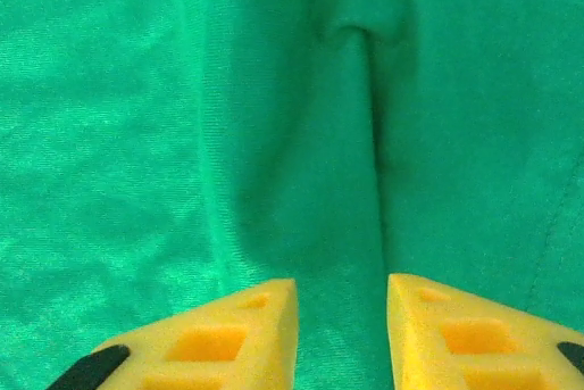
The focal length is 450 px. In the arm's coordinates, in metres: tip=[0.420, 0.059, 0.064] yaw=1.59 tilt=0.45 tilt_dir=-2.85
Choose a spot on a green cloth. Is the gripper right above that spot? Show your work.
Green cloth: pixel (334, 73)
Where the gripper would land: (358, 250)
Error right in the image ≈ -0.007 m
Error up in the image ≈ 0.052 m
Image right, in the arm's axes = (cos(yaw), sin(yaw)) = (cos(1.59), sin(1.59)) = (-0.019, 1.000)
Image up, in the arm's axes = (-sin(yaw), cos(yaw)) = (-1.000, -0.019)
Move = error right * image right + error up * image up = -0.007 * (-0.019, 1.000) + 0.052 * (-1.000, -0.019) = (-0.052, -0.008) m
Target = tip + move = (0.420, 0.059) + (-0.052, -0.008) = (0.368, 0.051) m
Distance to move = sqrt((-0.052)^2 + (-0.008)^2) = 0.053 m
Lined up (within 0.02 m)? 0.053 >= 0.02, so no
